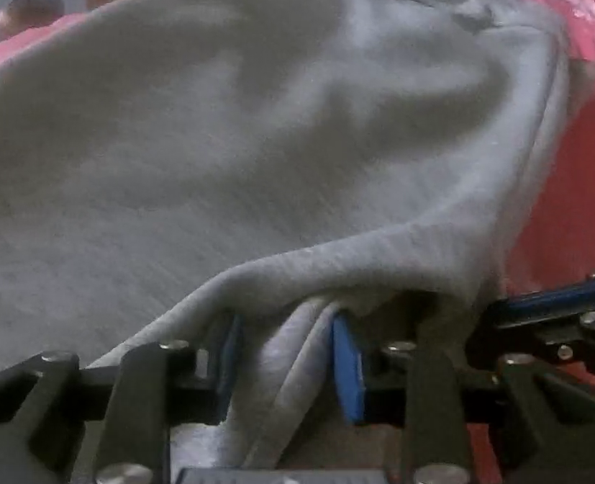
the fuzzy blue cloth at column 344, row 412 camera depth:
Not found
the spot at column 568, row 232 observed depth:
290 mm
